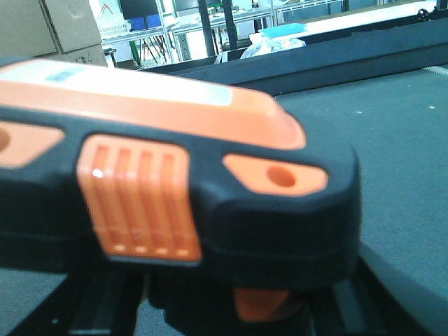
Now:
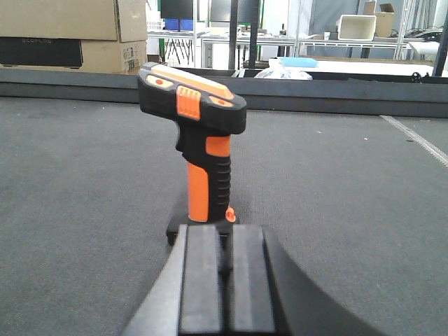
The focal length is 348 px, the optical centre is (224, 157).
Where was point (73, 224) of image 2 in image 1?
out of view
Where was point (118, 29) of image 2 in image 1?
[55, 36]
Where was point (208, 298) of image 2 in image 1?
out of view
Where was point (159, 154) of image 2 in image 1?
hidden
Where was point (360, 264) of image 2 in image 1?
out of view
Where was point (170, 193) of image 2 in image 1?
hidden
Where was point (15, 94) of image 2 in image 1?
out of view
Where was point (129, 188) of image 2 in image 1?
hidden
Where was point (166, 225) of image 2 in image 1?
out of view
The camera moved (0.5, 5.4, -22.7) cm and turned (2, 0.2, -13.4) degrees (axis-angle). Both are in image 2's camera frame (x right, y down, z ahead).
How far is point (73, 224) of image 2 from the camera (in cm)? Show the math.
Same point in image 1: out of view, so can't triangulate
Depth by eye ≈ 42.2 cm
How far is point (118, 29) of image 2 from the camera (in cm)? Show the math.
Same point in image 1: (55, 36)
Lens distortion: small
Without the rotation = (55, 36) rotated by (-2, -0.2, 13.4) degrees = (87, 14)
Parallax in x = 87 - 118 = -31 px
Pixels from centre = 87 - 224 = -137 px
Depth = (focal length · move right - pixels from centre · move ahead) / parallax = (348 · 0.5 - (-137) · (-22.7)) / (-31) = (174 - 3109.9) / (-31) = -2935.9 / (-31) = 94.7 cm
